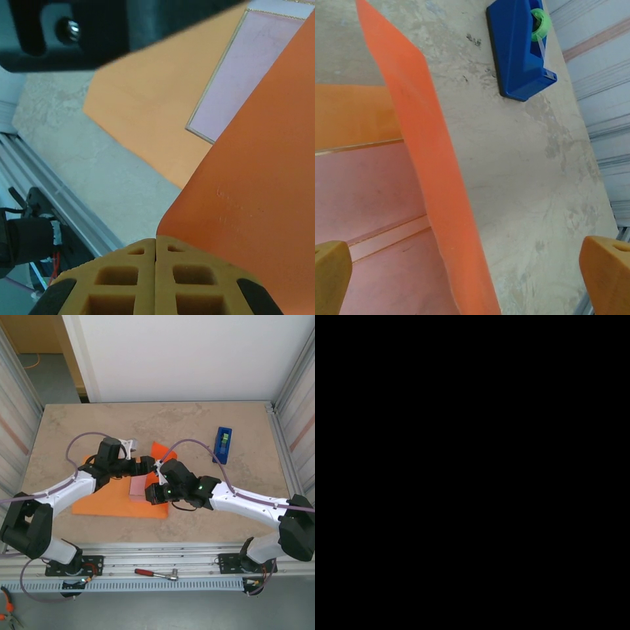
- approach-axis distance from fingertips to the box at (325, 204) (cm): 3.6
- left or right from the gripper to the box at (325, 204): left
